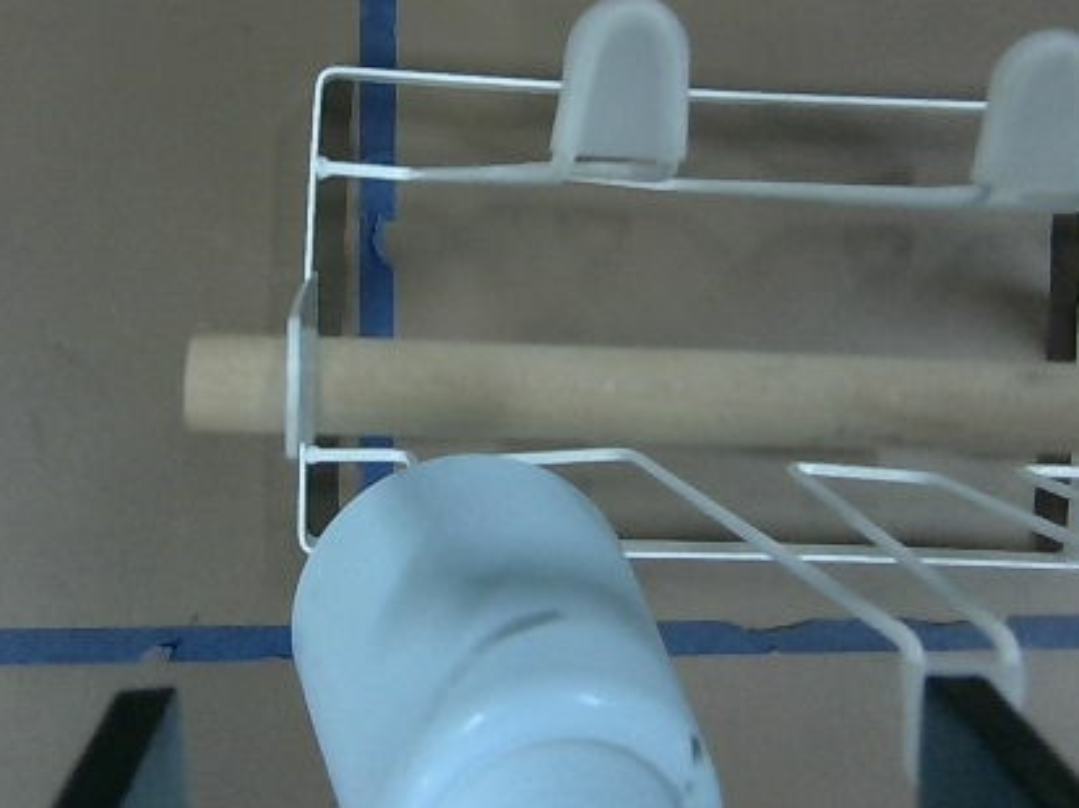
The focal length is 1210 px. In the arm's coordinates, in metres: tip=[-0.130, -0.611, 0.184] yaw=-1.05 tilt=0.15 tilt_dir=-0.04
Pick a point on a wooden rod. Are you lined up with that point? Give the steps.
Wooden rod: pixel (439, 389)
Going straight down, the gripper lands at: (519, 658)
Offset right in the picture ≈ -0.012 m
Offset up in the picture ≈ 0.043 m
Picture right, in the arm's axes = (cos(yaw), sin(yaw)) = (cos(-1.05), sin(-1.05)) = (0.498, -0.867)
Picture up, in the arm's axes = (-sin(yaw), cos(yaw)) = (0.867, 0.498)
Move = offset right · picture right + offset up · picture up = -0.012 · (0.498, -0.867) + 0.043 · (0.867, 0.498) = (0.031, 0.032) m
New position = tip + move = (-0.130, -0.611) + (0.031, 0.032) = (-0.099, -0.579) m
Distance to move = √(0.031² + 0.032²) = 0.045 m
Lined up (within 0.02 m)? 0.045 ≥ 0.02, so no
